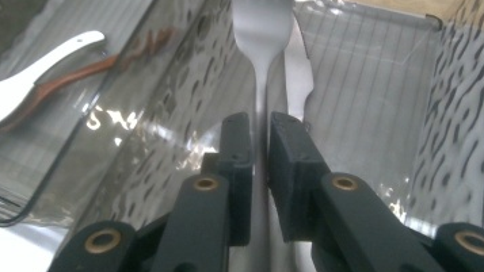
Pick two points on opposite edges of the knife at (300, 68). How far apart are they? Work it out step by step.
Physical span: about 1.9 cm
Edge pixels: (285, 69), (310, 68)
Apparent span = sqrt((310 - 285)^2 + (69 - 68)^2) = 25 px
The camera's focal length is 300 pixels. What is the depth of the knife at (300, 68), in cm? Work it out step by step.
Distance from the camera = focal length * physical span / apparent span = 300 * 1.9 / 25 = 22.8 cm
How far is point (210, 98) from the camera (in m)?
0.225
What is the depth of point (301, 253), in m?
0.177
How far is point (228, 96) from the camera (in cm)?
22.6
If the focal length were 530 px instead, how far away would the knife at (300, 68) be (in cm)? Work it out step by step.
Distance from the camera = focal length * physical span / apparent span = 530 * 1.9 / 25 = 40.3 cm
